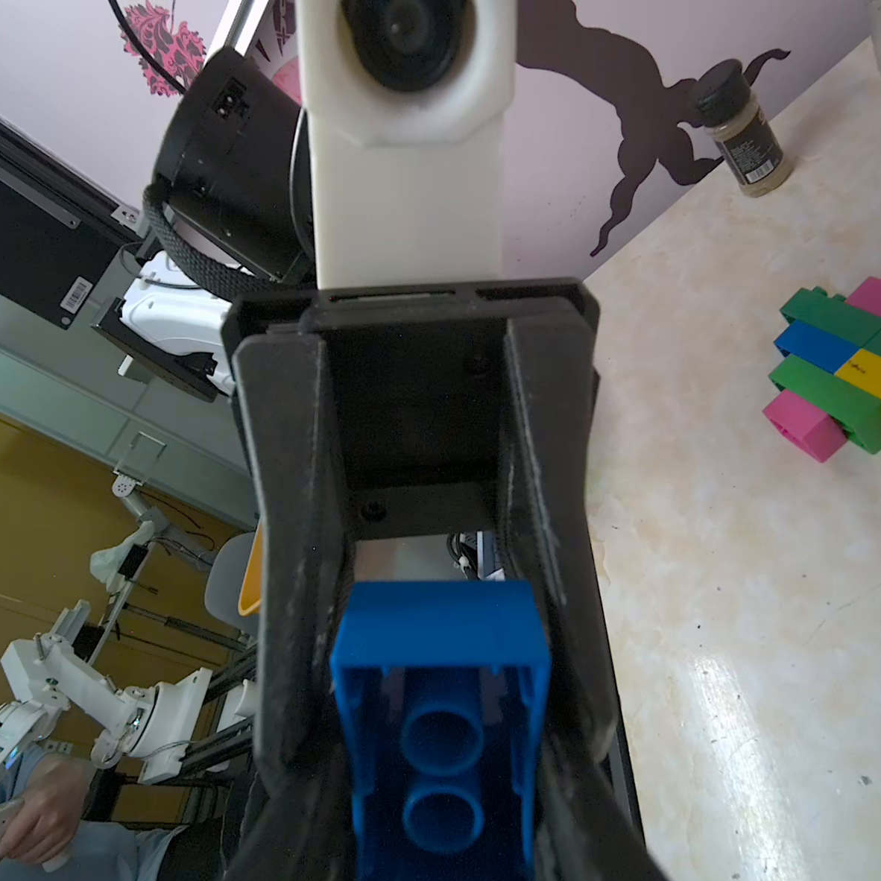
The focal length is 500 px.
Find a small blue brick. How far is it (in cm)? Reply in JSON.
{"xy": [802, 340], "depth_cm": 32.5}
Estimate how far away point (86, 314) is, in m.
0.756
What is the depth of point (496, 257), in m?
0.131
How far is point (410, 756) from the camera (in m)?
0.084
